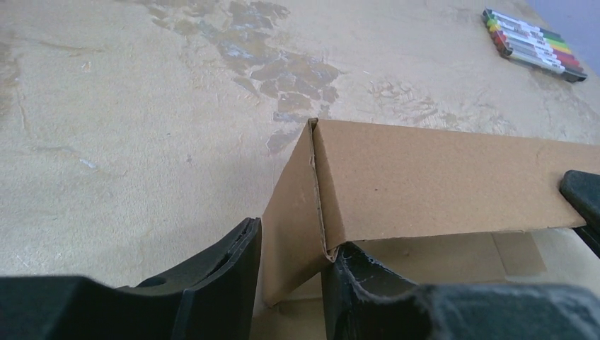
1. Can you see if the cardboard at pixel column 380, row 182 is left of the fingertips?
No
